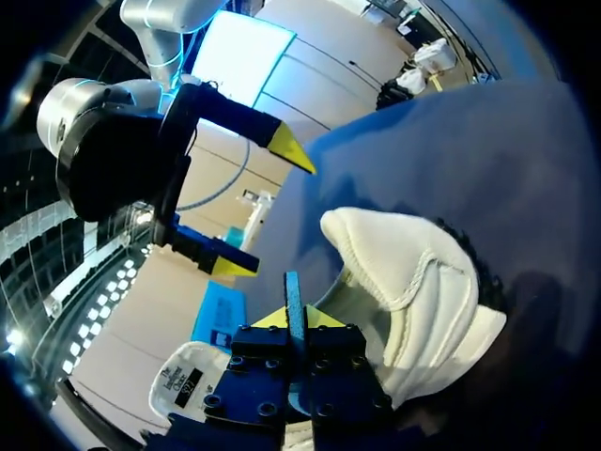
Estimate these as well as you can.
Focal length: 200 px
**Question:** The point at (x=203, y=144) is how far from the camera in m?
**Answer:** approx. 1.82 metres

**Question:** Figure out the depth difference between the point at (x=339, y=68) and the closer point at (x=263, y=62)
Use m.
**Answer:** approx. 0.55 metres

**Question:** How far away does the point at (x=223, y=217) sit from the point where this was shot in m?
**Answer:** approx. 2.33 metres

